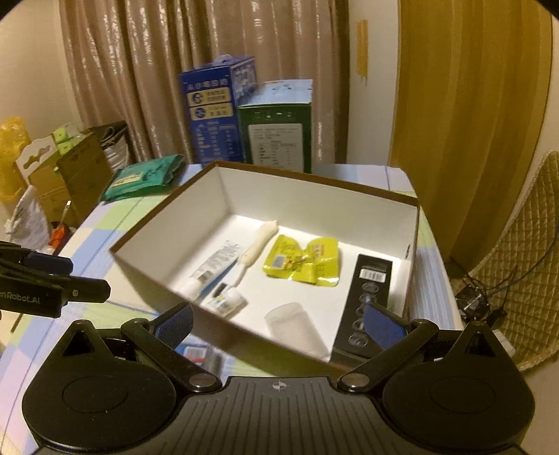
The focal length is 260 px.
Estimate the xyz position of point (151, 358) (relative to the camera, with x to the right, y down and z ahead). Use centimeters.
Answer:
(-3.7, 3.4, 6.4)

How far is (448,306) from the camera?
1.038 ft

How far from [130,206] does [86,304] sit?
0.285 m

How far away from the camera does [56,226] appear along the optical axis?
933 mm

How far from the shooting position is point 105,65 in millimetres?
1111

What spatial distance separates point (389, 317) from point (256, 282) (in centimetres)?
28.9

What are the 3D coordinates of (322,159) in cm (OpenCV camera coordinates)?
(24.9, -47.2, 144.2)

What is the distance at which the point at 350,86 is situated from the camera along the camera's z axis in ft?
3.646

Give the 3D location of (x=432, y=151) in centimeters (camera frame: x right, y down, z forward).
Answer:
(38.7, -22.8, 55.1)

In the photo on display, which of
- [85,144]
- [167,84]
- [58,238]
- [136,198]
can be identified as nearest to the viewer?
[136,198]

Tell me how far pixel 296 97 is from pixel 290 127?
0.208ft

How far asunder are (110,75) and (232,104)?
1.502 m

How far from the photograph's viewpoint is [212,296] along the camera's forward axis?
1.185 feet

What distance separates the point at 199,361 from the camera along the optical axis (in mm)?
268

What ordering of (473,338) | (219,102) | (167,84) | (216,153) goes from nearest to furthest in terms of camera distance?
1. (473,338)
2. (219,102)
3. (216,153)
4. (167,84)

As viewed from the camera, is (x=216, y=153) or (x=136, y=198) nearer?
(x=216, y=153)

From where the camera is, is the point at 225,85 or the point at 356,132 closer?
the point at 225,85

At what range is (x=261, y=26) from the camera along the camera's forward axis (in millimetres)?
977

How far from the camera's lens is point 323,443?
0.125 feet

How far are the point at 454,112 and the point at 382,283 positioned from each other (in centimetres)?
51.3

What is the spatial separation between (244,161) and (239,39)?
43.16 inches

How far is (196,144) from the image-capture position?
45.1 centimetres

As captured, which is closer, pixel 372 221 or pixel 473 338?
pixel 473 338
